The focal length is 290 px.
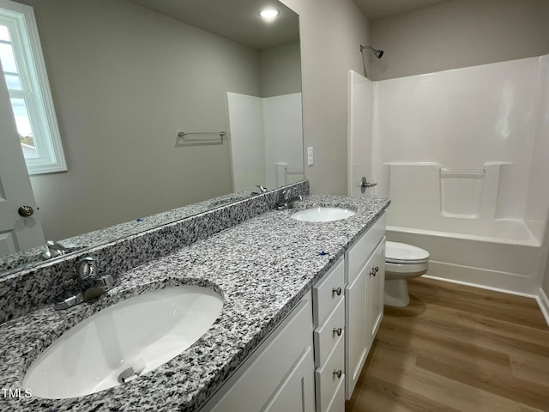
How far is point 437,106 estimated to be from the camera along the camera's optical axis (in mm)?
2721

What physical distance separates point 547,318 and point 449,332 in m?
0.70

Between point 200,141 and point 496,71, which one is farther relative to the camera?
point 496,71

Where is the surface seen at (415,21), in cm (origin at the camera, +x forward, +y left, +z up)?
(264, -129, 170)

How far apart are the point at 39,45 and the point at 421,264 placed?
2224 millimetres

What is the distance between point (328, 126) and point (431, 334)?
157cm

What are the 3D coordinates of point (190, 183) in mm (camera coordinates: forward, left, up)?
(1171, 344, 92)

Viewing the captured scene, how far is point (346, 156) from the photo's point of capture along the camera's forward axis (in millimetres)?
2467

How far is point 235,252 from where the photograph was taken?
3.31 feet

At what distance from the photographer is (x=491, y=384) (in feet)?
4.88

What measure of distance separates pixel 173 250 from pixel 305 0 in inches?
65.2

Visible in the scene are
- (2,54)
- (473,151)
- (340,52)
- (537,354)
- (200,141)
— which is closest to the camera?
(2,54)

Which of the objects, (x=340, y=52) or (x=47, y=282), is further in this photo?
(x=340, y=52)

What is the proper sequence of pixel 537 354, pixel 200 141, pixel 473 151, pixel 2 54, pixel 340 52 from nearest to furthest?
pixel 2 54 → pixel 200 141 → pixel 537 354 → pixel 340 52 → pixel 473 151

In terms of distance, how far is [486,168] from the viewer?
2.59 metres

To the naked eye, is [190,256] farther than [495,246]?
No

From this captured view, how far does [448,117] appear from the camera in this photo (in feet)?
8.85

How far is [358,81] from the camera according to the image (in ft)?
8.32

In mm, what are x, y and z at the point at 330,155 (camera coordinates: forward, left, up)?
(2207, -431, 385)

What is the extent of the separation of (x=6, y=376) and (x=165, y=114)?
32.8 inches

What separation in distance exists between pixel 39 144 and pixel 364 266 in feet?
4.20

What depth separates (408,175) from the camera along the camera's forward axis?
9.69 ft

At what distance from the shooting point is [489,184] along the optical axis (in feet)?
8.53
